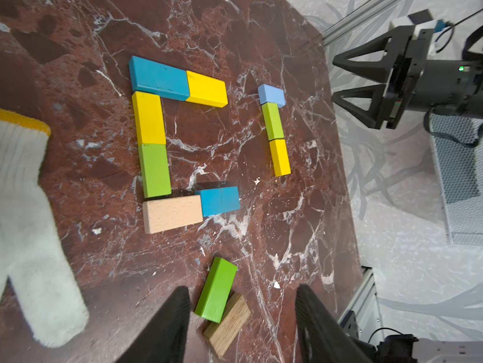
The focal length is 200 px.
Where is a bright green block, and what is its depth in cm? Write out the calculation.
Pixel: (271, 114)
Edges: (268, 102), (276, 138)
Size in pixels = sqrt((276 - 268)^2 + (138 - 102)^2) = 37 px
Actual size ≈ 6.1 cm
Depth = focal length * actual size / size in pixels = 200 * 6.1 / 37 = 33.0 cm
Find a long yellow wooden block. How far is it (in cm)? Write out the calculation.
Pixel: (279, 153)
Edges: (276, 139), (283, 174)
Size in pixels = sqrt((283 - 276)^2 + (174 - 139)^2) = 36 px
Actual size ≈ 6.0 cm
Depth = focal length * actual size / size in pixels = 200 * 6.0 / 36 = 33.3 cm
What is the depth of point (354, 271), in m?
0.566
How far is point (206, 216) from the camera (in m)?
0.255
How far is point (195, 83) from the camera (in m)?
0.251
